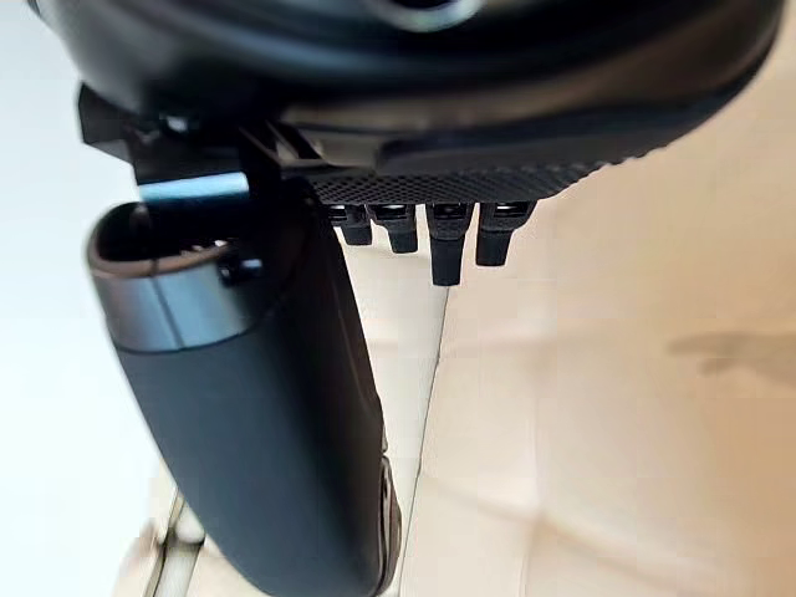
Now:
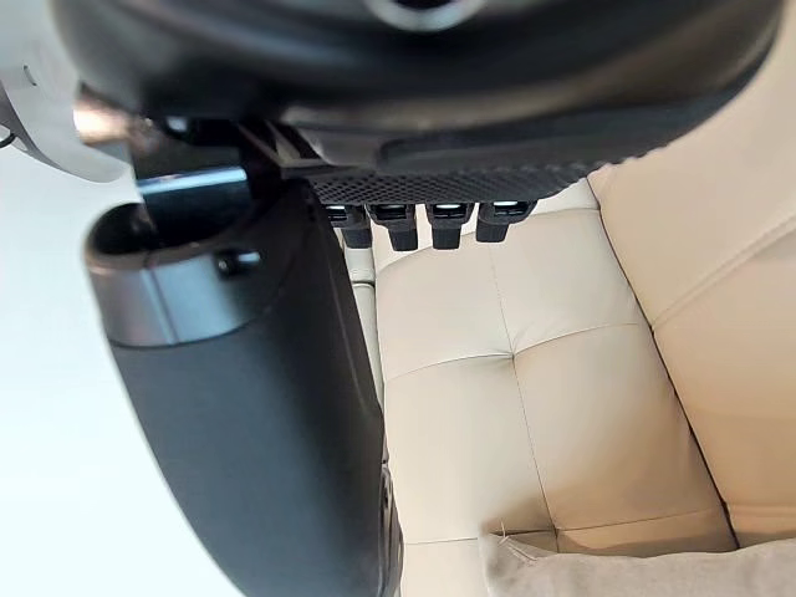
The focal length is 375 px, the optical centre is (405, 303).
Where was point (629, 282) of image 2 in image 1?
hidden
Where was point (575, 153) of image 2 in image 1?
on the gripper
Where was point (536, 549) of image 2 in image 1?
hidden
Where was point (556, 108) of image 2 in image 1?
on the gripper
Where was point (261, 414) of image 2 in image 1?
on the gripper
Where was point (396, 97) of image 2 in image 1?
on the gripper
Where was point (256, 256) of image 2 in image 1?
on the gripper
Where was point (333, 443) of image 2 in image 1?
on the gripper
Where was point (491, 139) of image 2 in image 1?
on the gripper
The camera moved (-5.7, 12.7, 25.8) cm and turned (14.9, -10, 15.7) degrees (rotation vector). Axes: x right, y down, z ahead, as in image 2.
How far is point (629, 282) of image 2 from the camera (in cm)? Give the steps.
Match in image 1: hidden, so can't triangulate
Depth ≈ 52.1 cm
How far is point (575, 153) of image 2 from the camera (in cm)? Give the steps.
Match in image 1: it moves with the camera, so can't triangulate
Depth ≈ 5.5 cm
